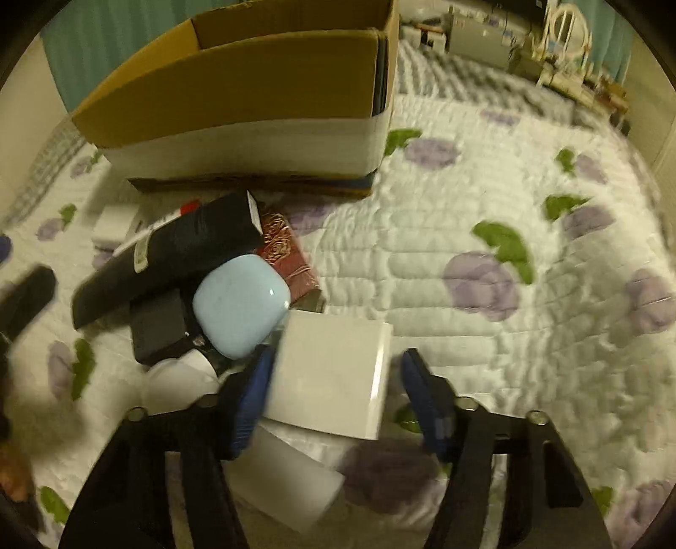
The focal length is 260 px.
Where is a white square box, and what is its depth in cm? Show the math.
Position in the image: (330, 372)
Edge pixels: (274, 362), (387, 384)
Span in the image = sqrt((387 - 274)^2 + (384 - 362)^2) = 115 px
Real span: about 4.7 cm
Distance from the camera = focal length * real span / span in the image = 260 * 4.7 / 115 = 10.6 cm
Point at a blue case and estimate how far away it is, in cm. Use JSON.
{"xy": [241, 304], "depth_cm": 11.3}
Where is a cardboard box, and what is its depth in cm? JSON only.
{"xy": [237, 106], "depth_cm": 9.5}
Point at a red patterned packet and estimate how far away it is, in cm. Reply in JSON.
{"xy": [287, 258], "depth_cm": 13.7}
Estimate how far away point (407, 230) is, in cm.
14.4
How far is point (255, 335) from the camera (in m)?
0.11
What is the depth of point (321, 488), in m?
0.07
